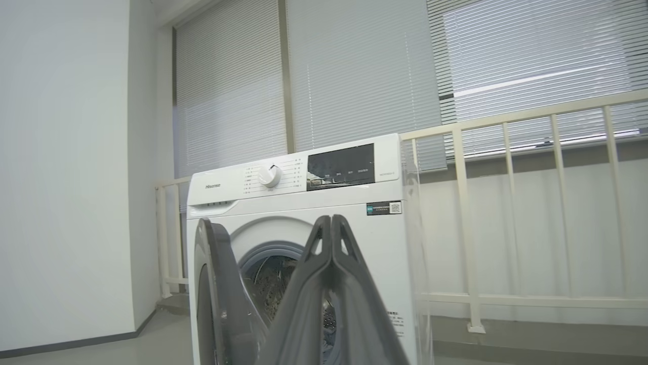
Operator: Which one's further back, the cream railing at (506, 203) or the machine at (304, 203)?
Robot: the cream railing
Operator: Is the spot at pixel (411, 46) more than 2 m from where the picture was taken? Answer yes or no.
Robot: no
